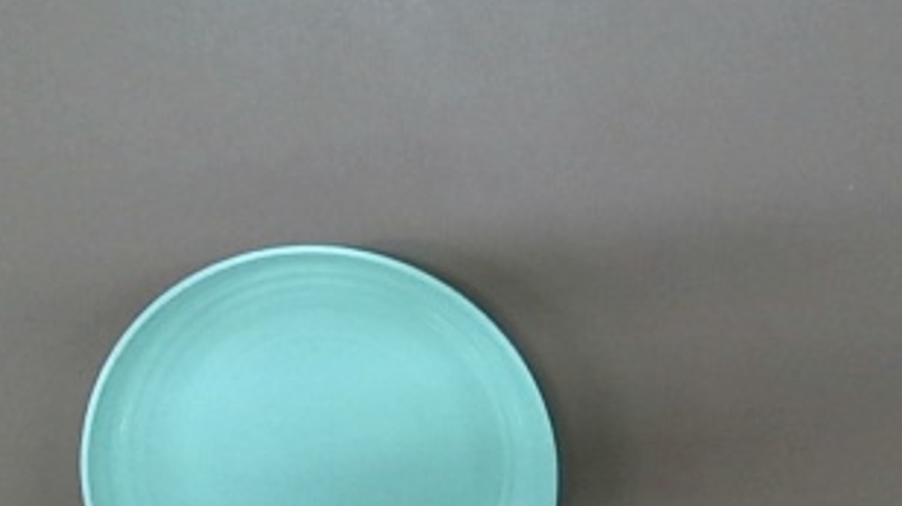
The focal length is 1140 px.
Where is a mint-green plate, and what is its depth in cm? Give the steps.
Position in the image: (317, 451)
Opposite edges: (83, 470), (557, 470)
Size in the image = 557 − 83 = 474 px
Real size ≈ 19.7 cm
Depth = focal length × real size ÷ size in the image = 1140 × 19.7 ÷ 474 = 47.4 cm
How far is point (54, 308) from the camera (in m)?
0.480
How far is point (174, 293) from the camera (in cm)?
44.9
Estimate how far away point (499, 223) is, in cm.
47.0
